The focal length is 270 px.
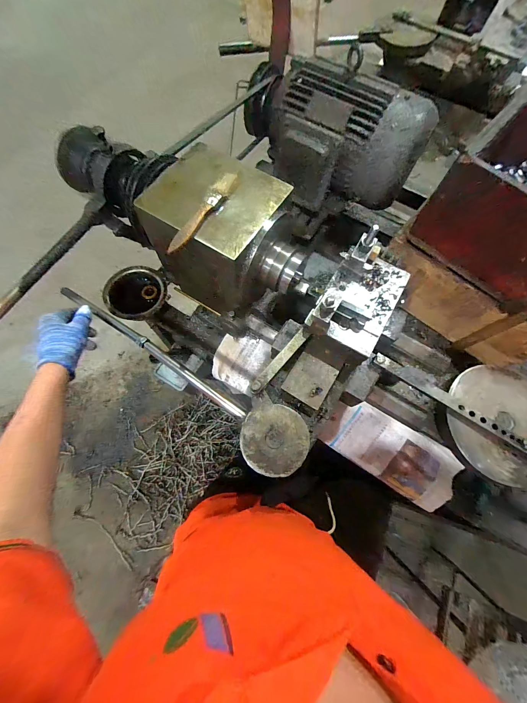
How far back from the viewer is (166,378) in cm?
65.9

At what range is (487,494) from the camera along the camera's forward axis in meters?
0.531

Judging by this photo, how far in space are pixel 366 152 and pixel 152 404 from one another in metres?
1.219

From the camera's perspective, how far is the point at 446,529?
1135 mm

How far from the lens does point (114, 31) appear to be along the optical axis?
4.653ft

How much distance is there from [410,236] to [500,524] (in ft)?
1.899

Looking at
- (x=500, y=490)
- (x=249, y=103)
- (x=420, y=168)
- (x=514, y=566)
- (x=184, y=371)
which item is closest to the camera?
(x=184, y=371)

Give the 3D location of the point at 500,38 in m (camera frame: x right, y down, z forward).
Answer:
(0.646, -0.852, 0.740)

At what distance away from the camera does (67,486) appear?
1.093m

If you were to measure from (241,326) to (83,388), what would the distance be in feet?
3.686

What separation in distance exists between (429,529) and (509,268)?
119.2cm

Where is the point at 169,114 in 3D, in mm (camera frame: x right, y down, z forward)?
(-614, -1549, 1777)

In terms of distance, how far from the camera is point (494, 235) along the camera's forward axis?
1.378 ft

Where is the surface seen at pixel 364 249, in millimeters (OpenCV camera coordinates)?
(159, -162, 429)

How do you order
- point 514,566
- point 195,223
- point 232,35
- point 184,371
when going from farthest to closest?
1. point 232,35
2. point 514,566
3. point 184,371
4. point 195,223

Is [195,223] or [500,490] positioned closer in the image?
[195,223]

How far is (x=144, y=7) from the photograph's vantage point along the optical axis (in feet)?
4.699

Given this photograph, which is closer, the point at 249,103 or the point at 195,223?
the point at 195,223

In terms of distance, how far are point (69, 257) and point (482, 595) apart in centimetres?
172.5

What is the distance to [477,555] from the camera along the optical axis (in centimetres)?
107.4

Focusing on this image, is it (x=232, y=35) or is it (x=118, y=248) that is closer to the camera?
(x=118, y=248)

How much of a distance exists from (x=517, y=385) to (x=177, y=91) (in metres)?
2.349

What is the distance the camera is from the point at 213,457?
1146 millimetres
